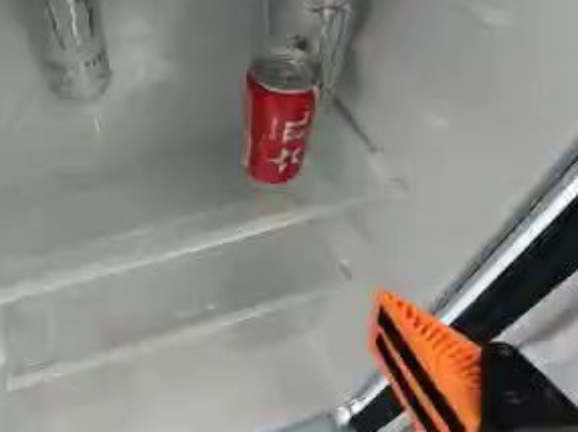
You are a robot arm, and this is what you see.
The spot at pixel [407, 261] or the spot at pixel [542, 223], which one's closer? spot at pixel [542, 223]
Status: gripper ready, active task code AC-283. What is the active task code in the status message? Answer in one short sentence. The active task code is AC-283.
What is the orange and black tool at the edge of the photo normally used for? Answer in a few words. Gripping and picking things up
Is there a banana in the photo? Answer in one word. No
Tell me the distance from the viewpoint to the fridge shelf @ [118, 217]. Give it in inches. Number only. 22.5
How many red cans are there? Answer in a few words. One red can
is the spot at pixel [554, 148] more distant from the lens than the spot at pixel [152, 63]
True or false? false
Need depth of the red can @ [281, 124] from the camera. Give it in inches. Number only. 14.6
